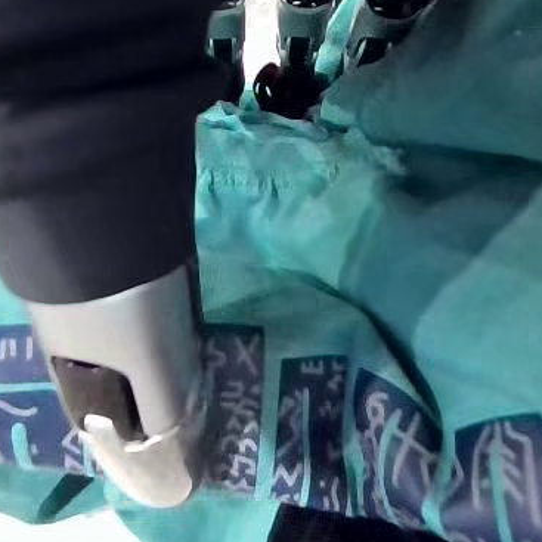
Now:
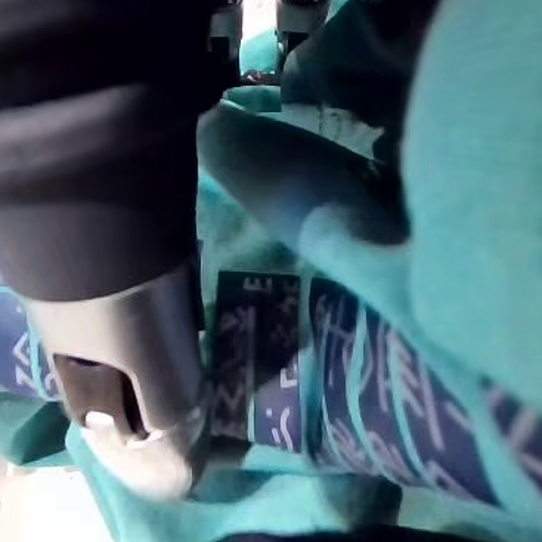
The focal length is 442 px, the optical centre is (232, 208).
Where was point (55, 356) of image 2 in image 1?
on the gripper
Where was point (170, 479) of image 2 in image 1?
on the gripper
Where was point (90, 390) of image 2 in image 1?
on the gripper
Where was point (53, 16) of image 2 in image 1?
on the gripper
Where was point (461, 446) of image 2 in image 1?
on the gripper
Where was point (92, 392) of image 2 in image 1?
on the gripper
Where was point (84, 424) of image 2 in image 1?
on the gripper
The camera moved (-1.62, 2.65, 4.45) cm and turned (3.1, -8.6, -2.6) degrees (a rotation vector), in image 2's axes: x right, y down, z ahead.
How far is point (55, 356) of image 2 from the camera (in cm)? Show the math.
In image 1: it moves with the camera, so can't triangulate
Depth ≈ 6.6 cm
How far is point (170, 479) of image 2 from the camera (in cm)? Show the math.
In image 1: it moves with the camera, so can't triangulate
Depth ≈ 7.6 cm
